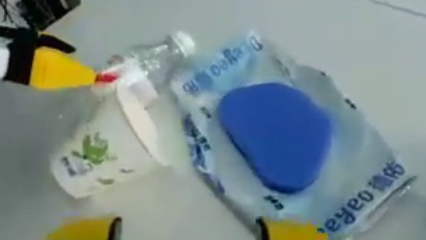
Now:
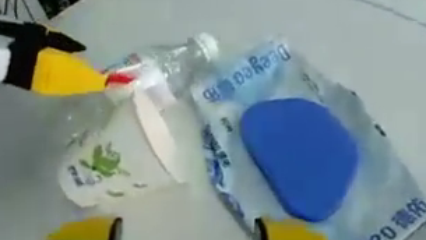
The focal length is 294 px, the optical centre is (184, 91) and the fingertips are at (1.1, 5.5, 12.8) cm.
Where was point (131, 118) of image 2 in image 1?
[116, 111]
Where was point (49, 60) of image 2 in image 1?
[45, 57]
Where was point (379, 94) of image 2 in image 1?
[350, 74]
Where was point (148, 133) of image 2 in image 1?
[133, 122]
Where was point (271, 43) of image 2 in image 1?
[244, 36]
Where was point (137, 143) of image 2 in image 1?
[123, 131]
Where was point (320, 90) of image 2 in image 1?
[291, 73]
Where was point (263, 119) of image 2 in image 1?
[239, 104]
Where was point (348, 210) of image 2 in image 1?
[324, 179]
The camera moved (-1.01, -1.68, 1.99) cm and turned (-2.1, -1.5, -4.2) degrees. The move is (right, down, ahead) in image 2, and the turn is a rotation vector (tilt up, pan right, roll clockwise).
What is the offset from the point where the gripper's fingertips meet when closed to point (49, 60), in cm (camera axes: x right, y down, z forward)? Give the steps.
In image 1: (45, 57)
Lens distortion: too large to triangulate
Depth ≈ 16.8 cm
Right of the camera ≈ -8.3 cm
Down from the camera ≈ -1.9 cm
Offset = (right, down, depth) - fingertips = (-8.3, -1.9, 16.8) - (1.1, 5.5, 12.8) = (-9.4, -7.4, 4.0) cm
Is that point where the fingertips would close? no
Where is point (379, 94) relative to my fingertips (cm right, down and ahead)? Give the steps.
In image 1: (350, 74)
Lens distortion: too large to triangulate
Depth ≈ 22.2 cm
Right of the camera ≈ 17.5 cm
Down from the camera ≈ 0.2 cm
Offset = (right, down, depth) - fingertips = (17.5, 0.2, 22.2) - (1.1, 5.5, 12.8) = (16.4, -5.3, 9.4) cm
Is that point where the fingertips would close? no
